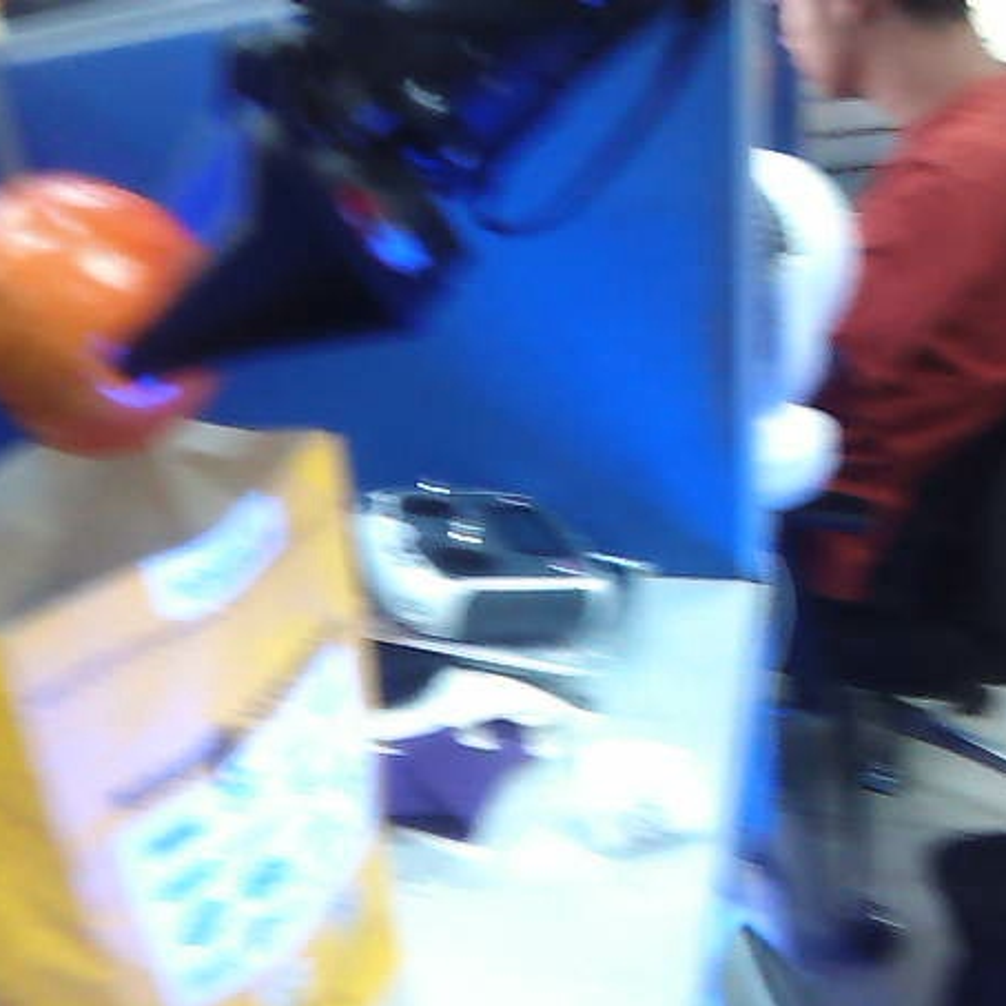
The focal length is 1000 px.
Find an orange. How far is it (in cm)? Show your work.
Position in the image: (63, 300)
Edges: (67, 174), (82, 455)
Apparent size = sqrt((82 - 67)**2 + (455 - 174)**2) = 281 px
Actual size ~ 7.9 cm
Distance = focal length * actual size / apparent size = 1000 * 7.9 / 281 = 28.1 cm
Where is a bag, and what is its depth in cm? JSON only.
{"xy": [151, 734], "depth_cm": 30.5}
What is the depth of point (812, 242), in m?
0.92
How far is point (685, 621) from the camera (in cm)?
73.7
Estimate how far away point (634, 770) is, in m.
0.58
